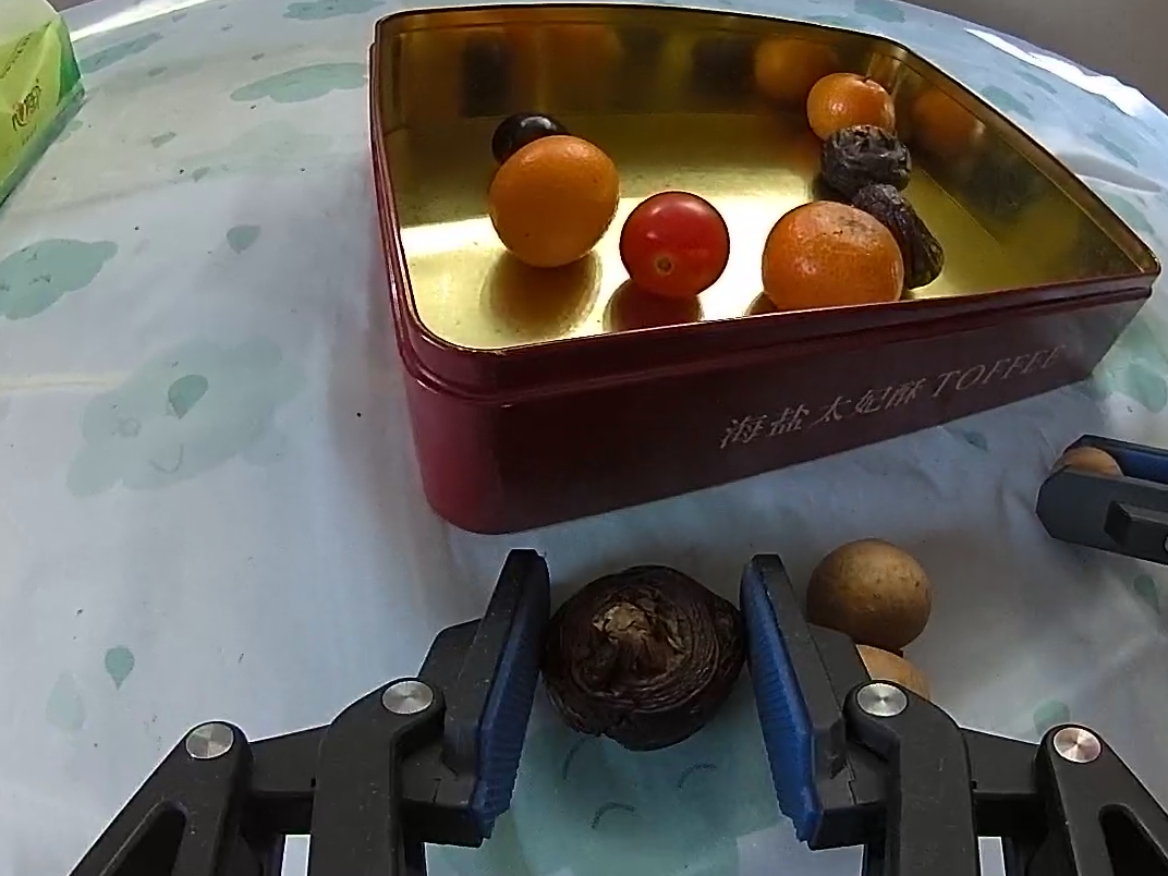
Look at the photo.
Query: Can you tell whether the red tomato is broader than 5.3 centimetres?
A. Yes
B. No
Result: B. No
Query: how far between the brown fruit located at (865, 591) and the red tomato located at (671, 236)
A. 21.5 centimetres
B. 95.5 centimetres
C. 45.3 centimetres
D. 10.2 centimetres
Result: D. 10.2 centimetres
